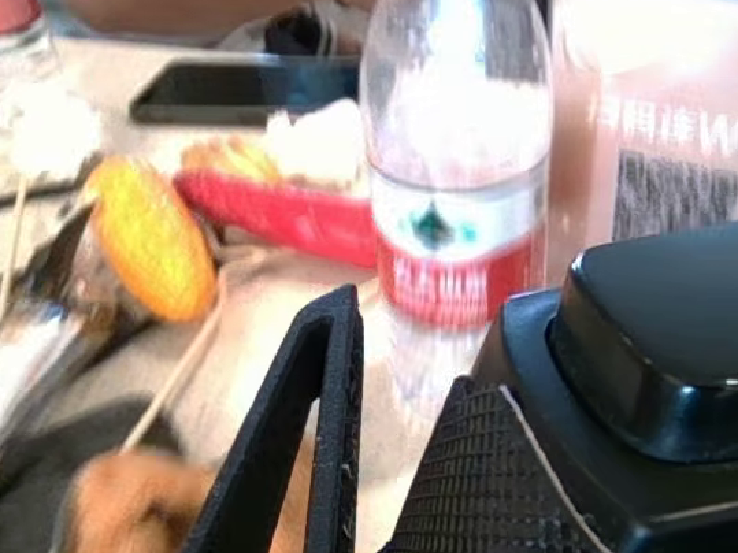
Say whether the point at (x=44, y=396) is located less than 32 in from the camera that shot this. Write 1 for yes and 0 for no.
1

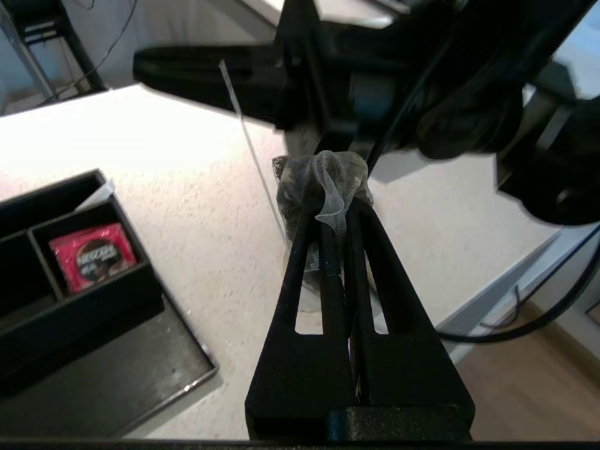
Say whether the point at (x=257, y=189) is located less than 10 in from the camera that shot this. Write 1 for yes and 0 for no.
0

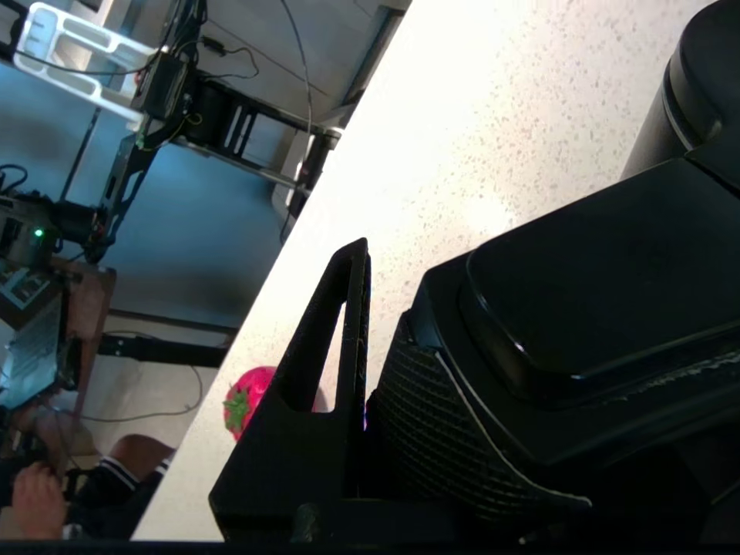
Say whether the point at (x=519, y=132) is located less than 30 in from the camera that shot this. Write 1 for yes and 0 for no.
1

